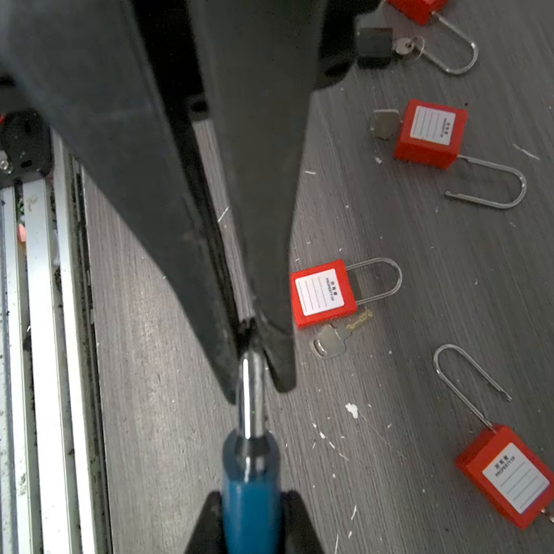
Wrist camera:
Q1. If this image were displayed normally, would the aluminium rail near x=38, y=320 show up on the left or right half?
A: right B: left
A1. B

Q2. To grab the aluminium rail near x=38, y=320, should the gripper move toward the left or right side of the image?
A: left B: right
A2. A

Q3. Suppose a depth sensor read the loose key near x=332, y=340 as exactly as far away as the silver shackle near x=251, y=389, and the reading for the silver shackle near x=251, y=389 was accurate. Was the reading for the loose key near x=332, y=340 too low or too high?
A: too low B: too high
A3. A

